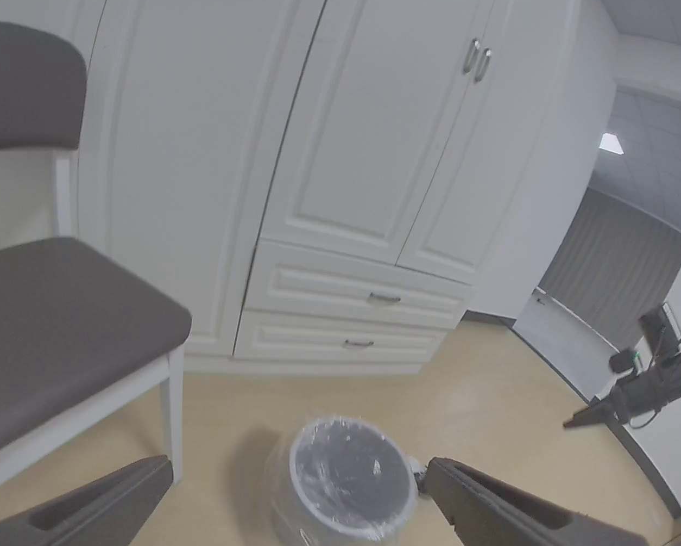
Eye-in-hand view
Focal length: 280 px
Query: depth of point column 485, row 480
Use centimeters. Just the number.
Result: 6.3
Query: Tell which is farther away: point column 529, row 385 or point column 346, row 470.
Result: point column 529, row 385
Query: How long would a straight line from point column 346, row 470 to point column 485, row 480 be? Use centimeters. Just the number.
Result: 55.5
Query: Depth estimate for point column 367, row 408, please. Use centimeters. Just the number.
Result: 86.9
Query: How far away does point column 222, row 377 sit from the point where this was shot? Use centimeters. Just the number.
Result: 76.0
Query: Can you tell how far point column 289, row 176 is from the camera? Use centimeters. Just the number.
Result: 59.7
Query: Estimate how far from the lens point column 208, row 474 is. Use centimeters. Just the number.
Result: 47.3
